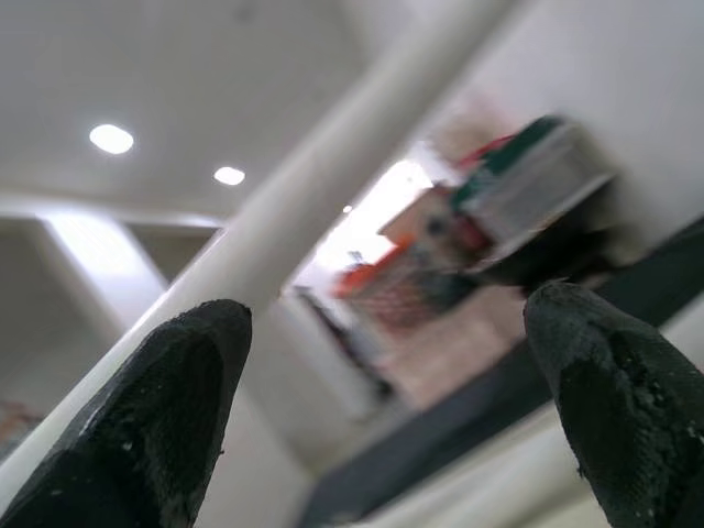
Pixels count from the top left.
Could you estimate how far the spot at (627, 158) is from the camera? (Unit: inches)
Depth: 30.6 in.
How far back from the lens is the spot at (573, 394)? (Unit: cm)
The depth is 8.1 cm.
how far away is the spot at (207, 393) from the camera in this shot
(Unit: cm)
Roughly 7.8 cm from the viewpoint.
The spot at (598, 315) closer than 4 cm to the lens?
no
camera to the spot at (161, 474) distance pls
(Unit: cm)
The spot at (161, 474) sits about 6.5 cm away.
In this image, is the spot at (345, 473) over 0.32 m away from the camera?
yes
